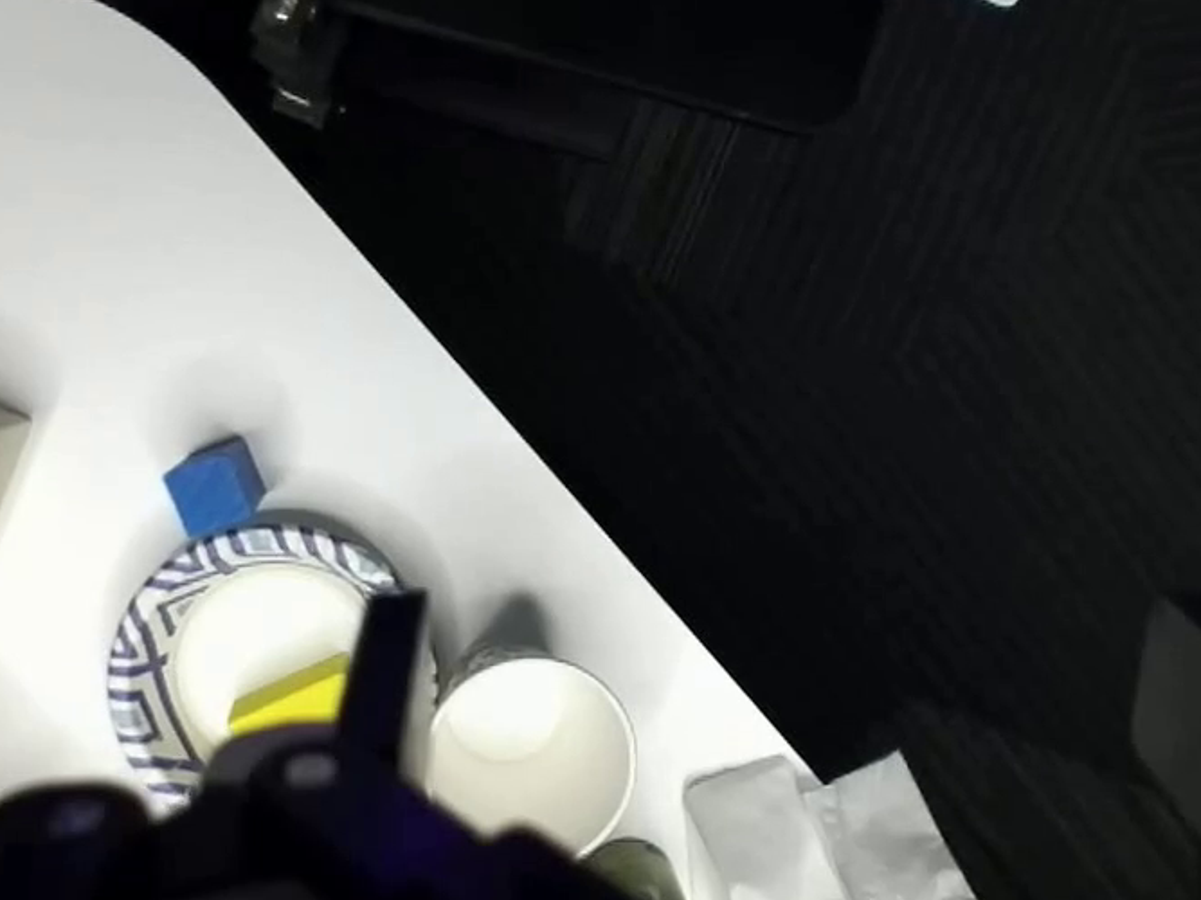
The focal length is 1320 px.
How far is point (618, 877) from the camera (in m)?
0.665
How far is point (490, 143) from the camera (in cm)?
139.6
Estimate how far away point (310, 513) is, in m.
0.641
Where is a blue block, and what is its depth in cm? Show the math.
Pixel: (213, 483)
Opposite edges: (174, 506), (256, 472)
Apparent span = sqrt((256 - 174)**2 + (506 - 472)**2) = 89 px
Real span ~ 3.9 cm
Depth = focal length * real span / apparent span = 1320 * 3.9 / 89 = 57.8 cm
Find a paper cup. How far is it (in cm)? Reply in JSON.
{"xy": [533, 731], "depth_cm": 56.4}
